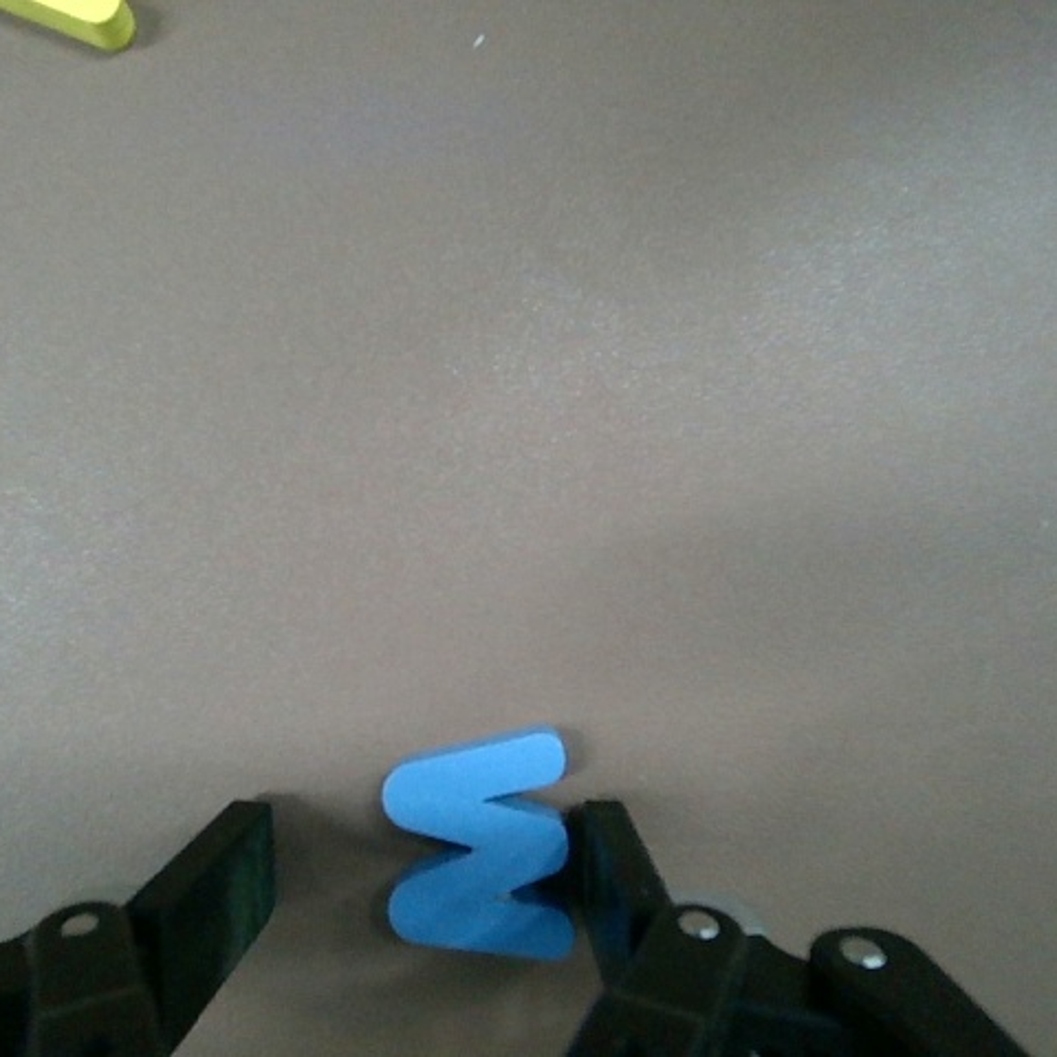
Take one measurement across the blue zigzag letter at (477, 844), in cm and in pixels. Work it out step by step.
Real span ≈ 3.5 cm
Edges: (472, 744), (483, 951)
Span in pixels = sqrt((483 - 472)^2 + (951 - 744)^2) = 207 px
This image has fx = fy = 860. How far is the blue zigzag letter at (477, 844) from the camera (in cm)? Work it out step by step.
Depth = focal length * real span / span in pixels = 860 * 3.5 / 207 = 14.5 cm
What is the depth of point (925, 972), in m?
0.102
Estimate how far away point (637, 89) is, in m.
0.159
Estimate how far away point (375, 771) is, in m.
0.153
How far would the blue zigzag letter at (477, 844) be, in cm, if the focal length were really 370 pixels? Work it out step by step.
Depth = focal length * real span / span in pixels = 370 * 3.5 / 207 = 6.3 cm
